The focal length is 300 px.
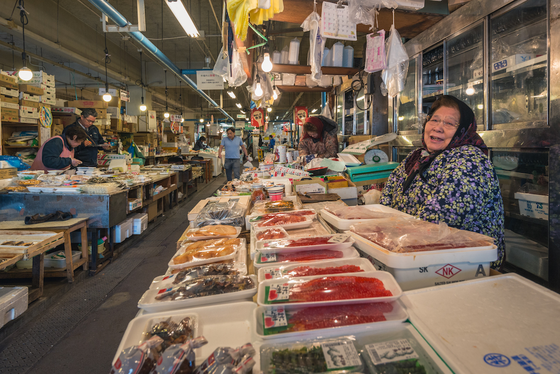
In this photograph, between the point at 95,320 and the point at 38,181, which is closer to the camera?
the point at 95,320

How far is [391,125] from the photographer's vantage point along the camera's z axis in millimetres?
4875

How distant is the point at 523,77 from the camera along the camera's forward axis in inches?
104

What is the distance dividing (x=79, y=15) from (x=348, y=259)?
11229 millimetres

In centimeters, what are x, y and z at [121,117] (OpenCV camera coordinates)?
(-612, -267, 1168)

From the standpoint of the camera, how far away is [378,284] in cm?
104

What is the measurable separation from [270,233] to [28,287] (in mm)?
2826

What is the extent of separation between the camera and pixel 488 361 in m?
0.73

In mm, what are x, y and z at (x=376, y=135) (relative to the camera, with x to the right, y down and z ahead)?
(1734, -928, 5430)

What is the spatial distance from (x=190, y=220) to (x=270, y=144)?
60.3 feet

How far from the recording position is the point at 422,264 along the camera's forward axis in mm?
1157

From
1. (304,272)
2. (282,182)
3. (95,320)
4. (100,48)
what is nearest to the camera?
(304,272)

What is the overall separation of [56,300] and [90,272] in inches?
27.7

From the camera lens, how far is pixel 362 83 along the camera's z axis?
537 cm

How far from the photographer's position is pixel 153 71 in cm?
1454

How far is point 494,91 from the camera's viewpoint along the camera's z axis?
9.52 feet

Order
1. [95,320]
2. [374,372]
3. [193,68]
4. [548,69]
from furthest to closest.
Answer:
[193,68] → [95,320] → [548,69] → [374,372]

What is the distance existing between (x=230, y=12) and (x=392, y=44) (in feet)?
6.65

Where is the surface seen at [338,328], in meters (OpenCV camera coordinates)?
(0.16, 0.40, 0.85)

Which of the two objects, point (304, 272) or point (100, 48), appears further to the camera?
point (100, 48)

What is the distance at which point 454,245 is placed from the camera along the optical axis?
123 centimetres

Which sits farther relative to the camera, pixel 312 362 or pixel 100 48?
pixel 100 48

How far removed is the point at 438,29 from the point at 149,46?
5722 mm
